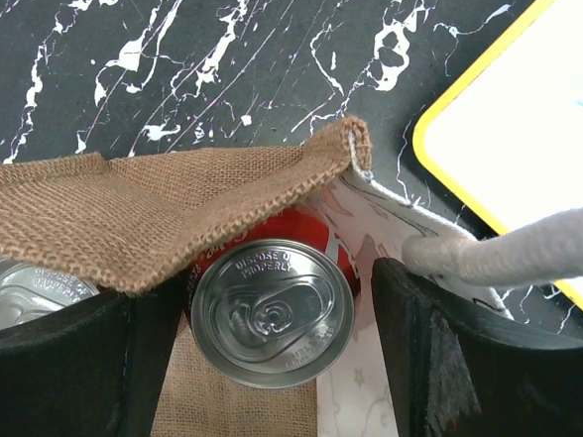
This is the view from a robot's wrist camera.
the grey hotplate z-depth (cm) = Can't see any grey hotplate
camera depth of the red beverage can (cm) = 13.2
